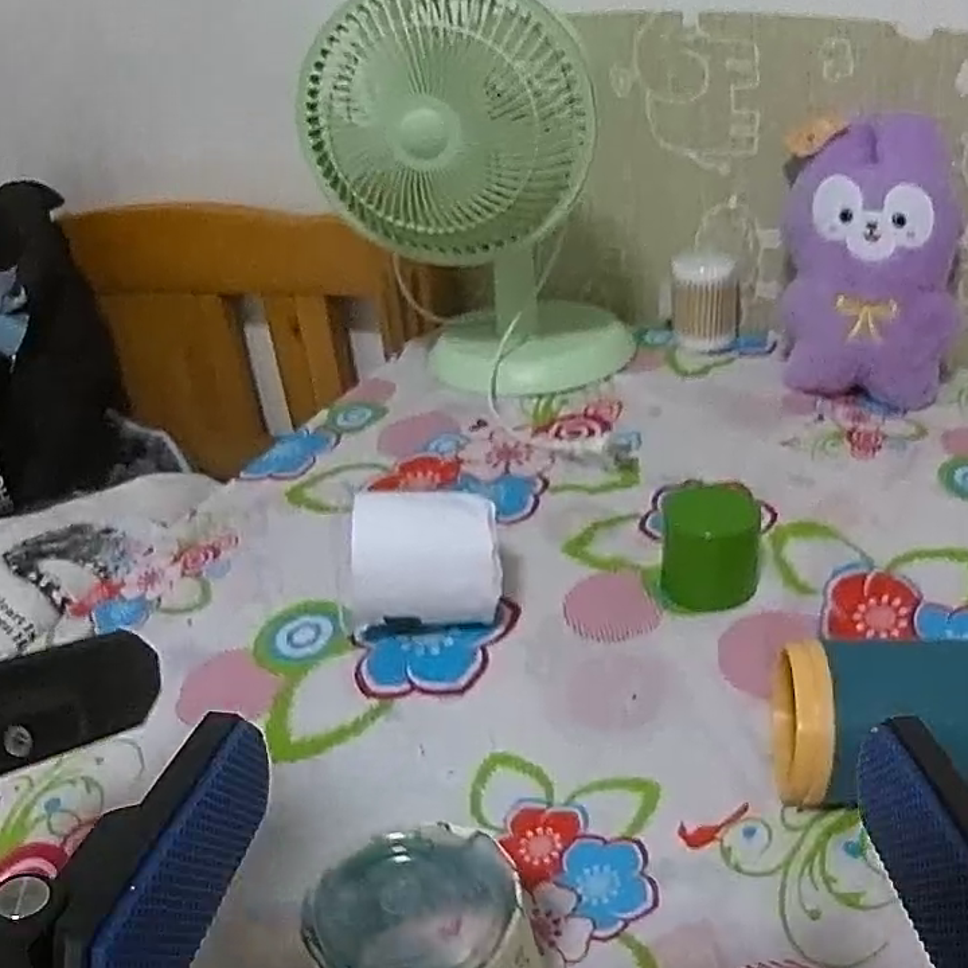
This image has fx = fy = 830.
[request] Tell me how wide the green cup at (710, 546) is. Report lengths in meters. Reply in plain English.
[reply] I'd put it at 0.049 meters.
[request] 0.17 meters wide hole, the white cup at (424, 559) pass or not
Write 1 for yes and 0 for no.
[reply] 1
